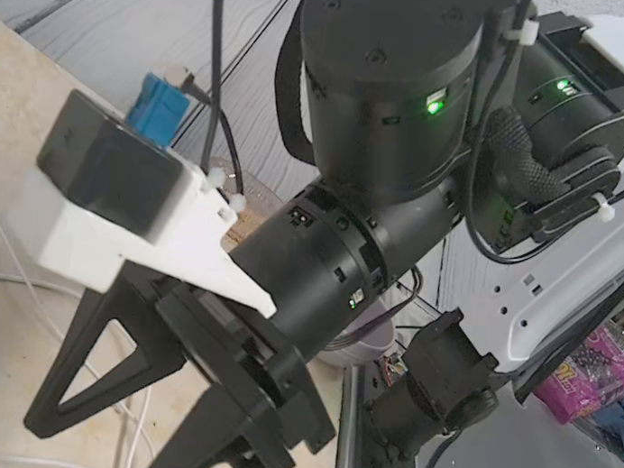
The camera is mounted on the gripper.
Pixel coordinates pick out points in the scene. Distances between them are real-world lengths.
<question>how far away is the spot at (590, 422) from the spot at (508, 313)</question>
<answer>Taking depth into account, the spot at (508, 313) and the spot at (590, 422) are 0.561 m apart.</answer>
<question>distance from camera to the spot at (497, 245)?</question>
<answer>Along the camera's viewing axis, the spot at (497, 245) is 0.296 m out.</answer>
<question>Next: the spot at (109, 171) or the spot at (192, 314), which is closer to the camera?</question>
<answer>Between the spot at (109, 171) and the spot at (192, 314), the one closer to the camera is the spot at (109, 171).</answer>
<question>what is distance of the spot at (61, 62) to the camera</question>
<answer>The depth of the spot at (61, 62) is 0.740 m.</answer>
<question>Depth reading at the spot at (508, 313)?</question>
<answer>The spot at (508, 313) is at a depth of 0.512 m.</answer>
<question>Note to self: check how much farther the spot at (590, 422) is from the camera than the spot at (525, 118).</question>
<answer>The depth of the spot at (590, 422) exceeds that of the spot at (525, 118) by 0.689 m.</answer>
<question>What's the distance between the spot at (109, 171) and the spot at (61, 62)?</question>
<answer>Going straight from the spot at (109, 171) to the spot at (61, 62) covers 0.655 m.</answer>
